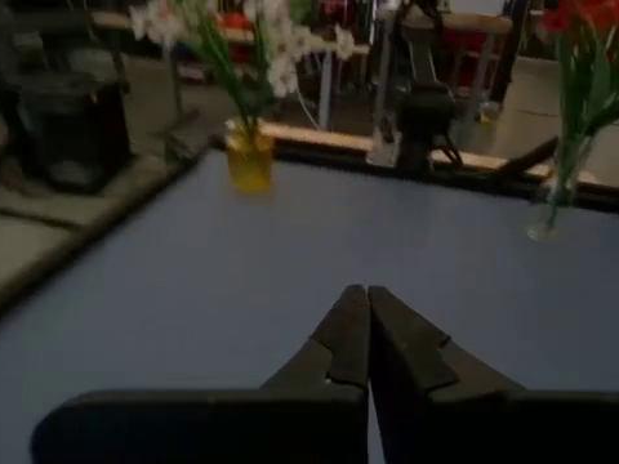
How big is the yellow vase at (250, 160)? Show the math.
Actual span ~ 8.6 cm
Edge pixels: (250, 134), (250, 192)
Span in the image = 192 - 134 = 58 px
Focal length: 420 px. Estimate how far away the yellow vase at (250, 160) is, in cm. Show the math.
Distance from the camera = focal length * actual span / span in the image = 420 * 8.6 / 58 = 62.3 cm
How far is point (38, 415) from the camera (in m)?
0.31
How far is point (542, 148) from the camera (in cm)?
66.2
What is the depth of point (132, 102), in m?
3.68
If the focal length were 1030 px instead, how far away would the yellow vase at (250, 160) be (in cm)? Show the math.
Distance from the camera = focal length * actual span / span in the image = 1030 * 8.6 / 58 = 152.7 cm
